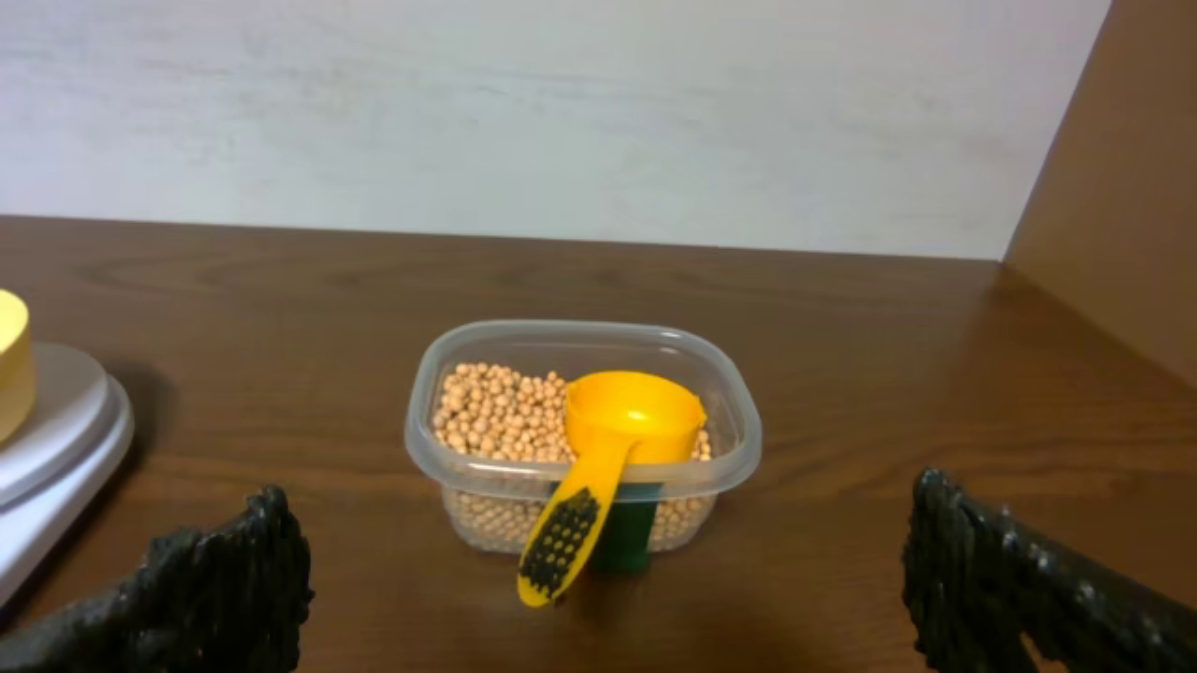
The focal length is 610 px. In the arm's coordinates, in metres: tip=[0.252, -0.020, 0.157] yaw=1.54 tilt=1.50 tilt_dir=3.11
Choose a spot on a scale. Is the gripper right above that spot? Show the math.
Scale: at (64, 402)
Spot straight below the gripper: below the picture
Offset right in the picture ≈ -0.251 m
Offset up in the picture ≈ 0.171 m
Picture right, in the arm's axes = (cos(yaw), sin(yaw)) = (cos(1.54), sin(1.54)) = (0.031, 1.000)
Picture up, in the arm's axes = (-sin(yaw), cos(yaw)) = (-1.000, 0.031)
Move = offset right × picture right + offset up × picture up = -0.251 × (0.031, 1.000) + 0.171 × (-1.000, 0.031) = (-0.179, -0.246) m
New position = tip + move = (0.252, -0.020) + (-0.179, -0.246) = (0.073, -0.266) m
Length of the move = √((-0.179)² + (-0.246)²) = 0.304 m
Lined up (within 0.02 m)? 0.304 ≥ 0.02, so no
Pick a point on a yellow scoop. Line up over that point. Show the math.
Yellow scoop: at (633, 414)
Spot straight below the gripper: below the picture
Offset right in the picture ≈ 0.027 m
Offset up in the picture ≈ 0.179 m
Picture right, in the arm's axes = (cos(yaw), sin(yaw)) = (cos(1.54), sin(1.54)) = (0.031, 1.000)
Picture up, in the arm's axes = (-sin(yaw), cos(yaw)) = (-1.000, 0.031)
Move = offset right × picture right + offset up × picture up = 0.027 × (0.031, 1.000) + 0.179 × (-1.000, 0.031) = (-0.178, 0.033) m
New position = tip + move = (0.252, -0.020) + (-0.178, 0.033) = (0.074, 0.013) m
Length of the move = √((-0.178)² + 0.033²) = 0.181 m
Lined up before the move (within 0.02 m)? 0.181 ≥ 0.02, so no
